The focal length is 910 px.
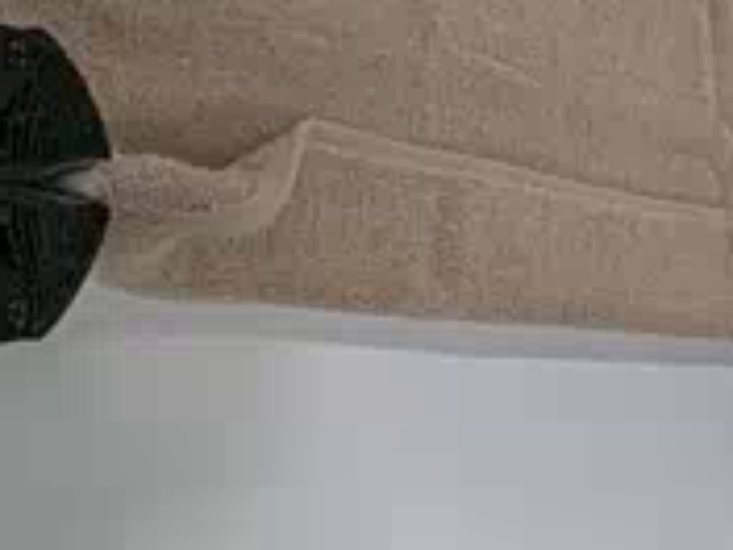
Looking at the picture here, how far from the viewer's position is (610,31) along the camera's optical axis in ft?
1.352

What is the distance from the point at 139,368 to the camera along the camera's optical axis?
0.283 m

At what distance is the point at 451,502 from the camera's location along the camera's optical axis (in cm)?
34.6

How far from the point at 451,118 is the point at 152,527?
181 mm

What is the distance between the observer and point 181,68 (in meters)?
0.288

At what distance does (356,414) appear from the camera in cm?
32.6

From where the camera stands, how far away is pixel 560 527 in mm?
376

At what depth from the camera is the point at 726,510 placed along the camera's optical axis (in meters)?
0.440

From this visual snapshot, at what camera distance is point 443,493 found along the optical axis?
0.344m

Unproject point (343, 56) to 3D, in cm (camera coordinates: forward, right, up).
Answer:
(32.3, -0.8, 8.0)

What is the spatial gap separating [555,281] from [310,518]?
0.458 feet

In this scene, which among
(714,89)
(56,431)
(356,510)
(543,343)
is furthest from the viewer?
(714,89)

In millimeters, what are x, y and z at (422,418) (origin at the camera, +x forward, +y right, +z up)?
(343, 21, -53)

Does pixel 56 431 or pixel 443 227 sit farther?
pixel 443 227

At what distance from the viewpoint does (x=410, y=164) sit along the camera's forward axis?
0.335 metres

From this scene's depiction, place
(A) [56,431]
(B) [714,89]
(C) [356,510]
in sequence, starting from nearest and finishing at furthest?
(A) [56,431], (C) [356,510], (B) [714,89]

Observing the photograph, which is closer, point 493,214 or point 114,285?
point 114,285

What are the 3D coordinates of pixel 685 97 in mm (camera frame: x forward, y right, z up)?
(440, 160, 89)

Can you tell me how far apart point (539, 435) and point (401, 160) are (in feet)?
0.426

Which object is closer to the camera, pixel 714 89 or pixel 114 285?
pixel 114 285

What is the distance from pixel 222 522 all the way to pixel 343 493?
0.149 feet

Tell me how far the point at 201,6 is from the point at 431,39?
96 millimetres

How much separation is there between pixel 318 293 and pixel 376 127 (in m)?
0.065
